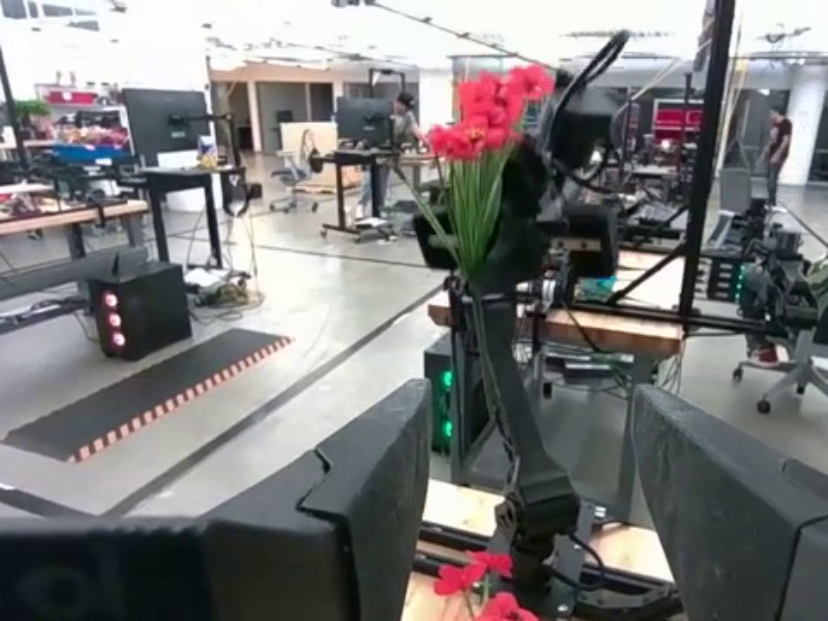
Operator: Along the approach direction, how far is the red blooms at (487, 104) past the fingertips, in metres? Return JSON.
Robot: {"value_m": 0.341}
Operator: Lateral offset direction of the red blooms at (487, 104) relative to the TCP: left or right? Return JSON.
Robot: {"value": "left"}
